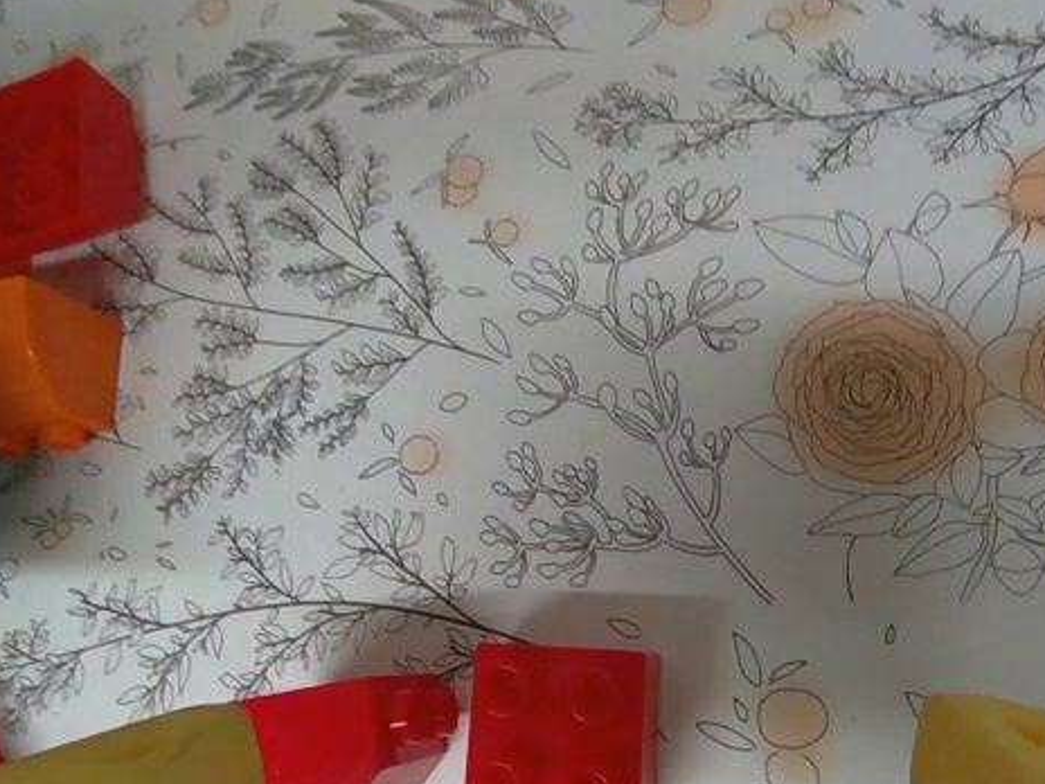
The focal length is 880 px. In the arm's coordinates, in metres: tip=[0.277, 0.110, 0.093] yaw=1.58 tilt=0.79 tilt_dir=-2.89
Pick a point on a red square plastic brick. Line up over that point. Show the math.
Red square plastic brick: pixel (561, 717)
Spot straight below the gripper: (686, 720)
Offset right in the picture ≈ -0.019 m
Offset up in the picture ≈ 0.001 m
Picture right, in the arm's axes = (cos(yaw), sin(yaw)) = (cos(1.58), sin(1.58)) = (-0.009, 1.000)
Picture up, in the arm's axes = (-sin(yaw), cos(yaw)) = (-1.000, -0.009)
Move = offset right * picture right + offset up * picture up = -0.019 * (-0.009, 1.000) + 0.001 * (-1.000, -0.009) = (-0.001, -0.019) m
Goal = tip + move = (0.277, 0.110) + (-0.001, -0.019) = (0.276, 0.091) m
Distance to move = sqrt((-0.001)^2 + (-0.019)^2) = 0.019 m
Already lined up (within 0.02 m)? 0.019 < 0.02, so yes
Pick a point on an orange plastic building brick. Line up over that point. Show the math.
Orange plastic building brick: pixel (16, 361)
Spot straight below the gripper: (686, 720)
Offset right in the picture ≈ -0.140 m
Offset up in the picture ≈ 0.078 m
Picture right, in the arm's axes = (cos(yaw), sin(yaw)) = (cos(1.58), sin(1.58)) = (-0.009, 1.000)
Picture up, in the arm's axes = (-sin(yaw), cos(yaw)) = (-1.000, -0.009)
Move = offset right * picture right + offset up * picture up = -0.140 * (-0.009, 1.000) + 0.078 * (-1.000, -0.009) = (-0.077, -0.141) m
Goal = tip + move = (0.277, 0.110) + (-0.077, -0.141) = (0.200, -0.031) m
Distance to move = sqrt((-0.077)^2 + (-0.141)^2) = 0.161 m
Already lined up (within 0.02 m)? 0.161 >= 0.02, so no
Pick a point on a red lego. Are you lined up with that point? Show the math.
Red lego: pixel (352, 746)
Spot straight below the gripper: (686, 720)
Offset right in the picture ≈ -0.052 m
Offset up in the picture ≈ -0.003 m
Picture right, in the arm's axes = (cos(yaw), sin(yaw)) = (cos(1.58), sin(1.58)) = (-0.009, 1.000)
Picture up, in the arm's axes = (-sin(yaw), cos(yaw)) = (-1.000, -0.009)
Move = offset right * picture right + offset up * picture up = -0.052 * (-0.009, 1.000) + (-0.003) * (-1.000, -0.009) = (0.003, -0.052) m
Goal = tip + move = (0.277, 0.110) + (0.003, -0.052) = (0.280, 0.058) m
Distance to move = sqrt(0.003^2 + (-0.052)^2) = 0.052 m
Lined up (within 0.02 m)? 0.052 >= 0.02, so no
